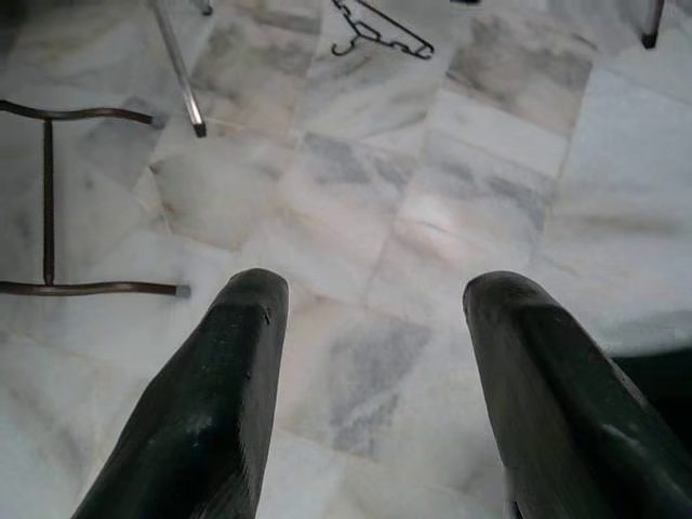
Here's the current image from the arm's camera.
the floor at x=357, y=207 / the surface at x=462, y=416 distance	429 mm.
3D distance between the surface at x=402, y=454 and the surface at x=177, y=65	846 mm.
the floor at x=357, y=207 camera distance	870 mm.
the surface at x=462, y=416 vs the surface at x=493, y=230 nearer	The surface at x=462, y=416.
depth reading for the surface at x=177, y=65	875 mm.
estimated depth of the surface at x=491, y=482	676 mm.
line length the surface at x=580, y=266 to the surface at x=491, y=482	412 mm.
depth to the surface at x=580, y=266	802 mm.
